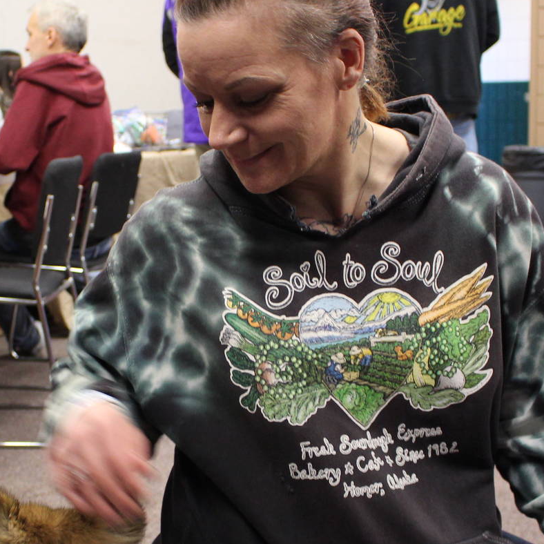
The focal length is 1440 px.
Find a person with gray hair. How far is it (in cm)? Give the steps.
Location: (40, 139)
Edges: (12, 345), (71, 3)
Size in the image = √((71 - 12)² + (345 - 3)²) = 347 px
Real size ≈ 98.8 cm
Depth = focal length × real size / size in the image = 1440 × 98.8 / 347 = 410.0 cm
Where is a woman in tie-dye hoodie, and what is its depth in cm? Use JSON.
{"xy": [341, 360], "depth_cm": 154.8}
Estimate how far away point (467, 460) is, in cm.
158.0
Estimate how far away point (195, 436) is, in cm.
154.3
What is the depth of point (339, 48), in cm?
149.5
